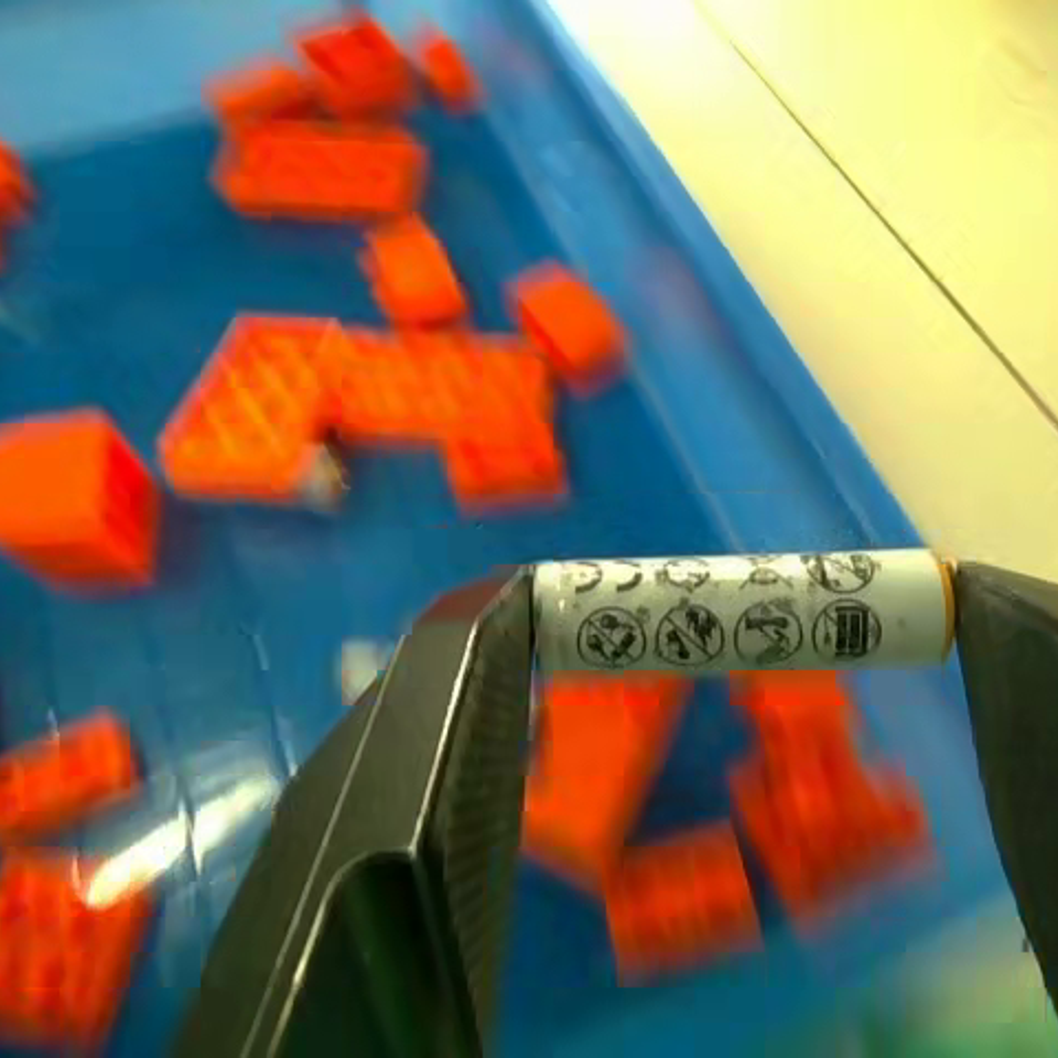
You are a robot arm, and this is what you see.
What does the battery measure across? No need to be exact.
13 mm

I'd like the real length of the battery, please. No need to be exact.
46 mm

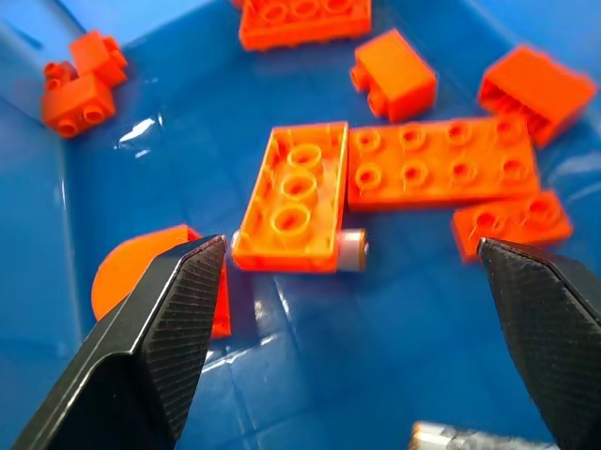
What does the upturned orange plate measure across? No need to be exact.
33 mm

